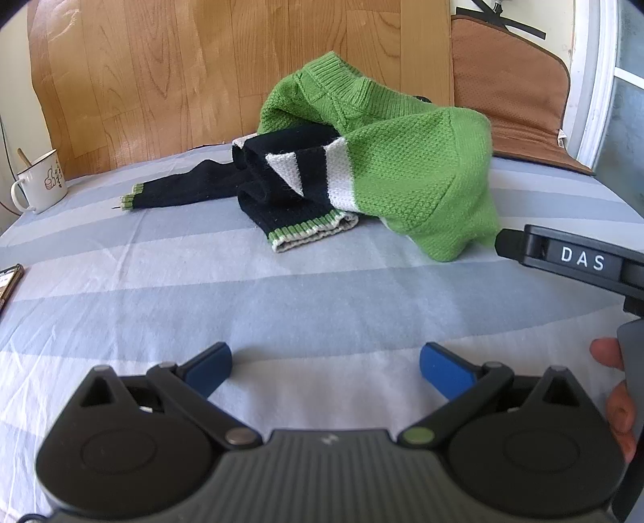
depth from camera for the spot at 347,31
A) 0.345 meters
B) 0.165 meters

A)

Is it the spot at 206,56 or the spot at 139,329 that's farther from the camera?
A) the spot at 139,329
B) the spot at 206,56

B)

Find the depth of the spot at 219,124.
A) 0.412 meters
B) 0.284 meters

A)

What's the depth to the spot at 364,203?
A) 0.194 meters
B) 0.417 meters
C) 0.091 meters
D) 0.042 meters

A)

